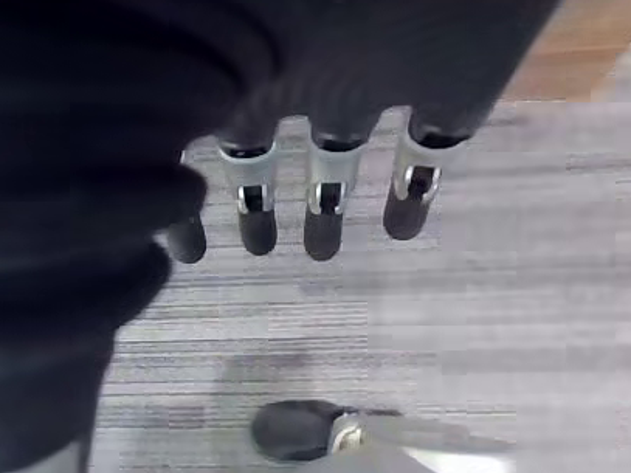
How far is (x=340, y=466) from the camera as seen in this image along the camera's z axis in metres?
0.185

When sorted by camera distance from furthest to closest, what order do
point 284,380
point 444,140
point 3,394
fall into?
point 284,380 > point 444,140 > point 3,394

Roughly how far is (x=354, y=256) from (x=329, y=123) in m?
0.509

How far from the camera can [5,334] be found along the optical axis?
0.179 feet

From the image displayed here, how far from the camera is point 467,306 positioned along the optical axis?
0.617 meters

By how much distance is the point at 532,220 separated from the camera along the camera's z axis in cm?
65.9

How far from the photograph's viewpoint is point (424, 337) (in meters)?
0.601

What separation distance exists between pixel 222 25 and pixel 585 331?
25.38 inches

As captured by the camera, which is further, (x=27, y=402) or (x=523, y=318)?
(x=523, y=318)

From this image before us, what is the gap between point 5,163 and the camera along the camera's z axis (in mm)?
50

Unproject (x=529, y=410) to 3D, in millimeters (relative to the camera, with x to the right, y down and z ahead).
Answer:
(239, 198, 573)

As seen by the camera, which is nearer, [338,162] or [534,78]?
[338,162]

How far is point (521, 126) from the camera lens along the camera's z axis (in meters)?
0.706

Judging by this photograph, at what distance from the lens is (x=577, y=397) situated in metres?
0.580

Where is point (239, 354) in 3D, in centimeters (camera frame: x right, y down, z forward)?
(-9.2, 14.4, 58.0)

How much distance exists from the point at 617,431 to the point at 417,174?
536 mm

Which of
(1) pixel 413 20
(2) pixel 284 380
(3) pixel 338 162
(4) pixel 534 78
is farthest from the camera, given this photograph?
(4) pixel 534 78

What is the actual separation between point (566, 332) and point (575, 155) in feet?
0.753

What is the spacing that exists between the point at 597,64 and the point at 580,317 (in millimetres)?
295

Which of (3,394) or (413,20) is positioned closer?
(3,394)

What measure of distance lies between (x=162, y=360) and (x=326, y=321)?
8.25 inches

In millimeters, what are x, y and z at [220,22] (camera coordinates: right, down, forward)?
(-13, -28, 67)

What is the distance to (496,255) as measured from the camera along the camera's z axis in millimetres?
642
